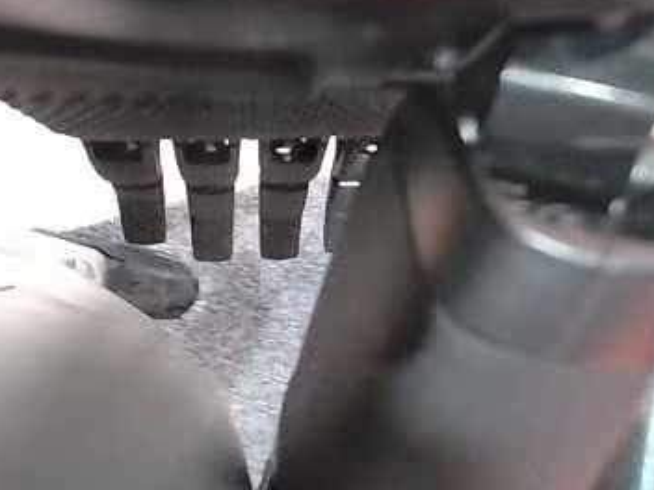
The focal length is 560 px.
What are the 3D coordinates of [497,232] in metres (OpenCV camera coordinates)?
(0.015, -0.001, 0.055)

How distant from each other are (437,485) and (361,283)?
1.03 inches

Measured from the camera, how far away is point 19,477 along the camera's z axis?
0.185 ft

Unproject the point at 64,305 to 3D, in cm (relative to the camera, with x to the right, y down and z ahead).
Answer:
(-4.1, 0.9, 8.3)

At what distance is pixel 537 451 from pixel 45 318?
6.6cm

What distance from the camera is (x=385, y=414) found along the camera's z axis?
6.7 centimetres

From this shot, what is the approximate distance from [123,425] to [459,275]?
4.8 cm

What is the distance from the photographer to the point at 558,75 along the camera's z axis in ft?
0.19

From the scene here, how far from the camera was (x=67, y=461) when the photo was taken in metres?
0.06

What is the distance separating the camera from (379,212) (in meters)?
0.07

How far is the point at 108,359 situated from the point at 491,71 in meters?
0.06

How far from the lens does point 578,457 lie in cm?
6.6

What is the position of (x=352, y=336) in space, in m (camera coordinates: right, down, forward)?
(0.003, 0.011, 0.069)

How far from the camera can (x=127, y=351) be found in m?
0.08

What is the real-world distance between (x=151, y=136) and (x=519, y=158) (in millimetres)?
54

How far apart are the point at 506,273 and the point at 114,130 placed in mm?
59

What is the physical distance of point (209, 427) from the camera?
8.7cm

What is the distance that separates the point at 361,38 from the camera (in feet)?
0.19
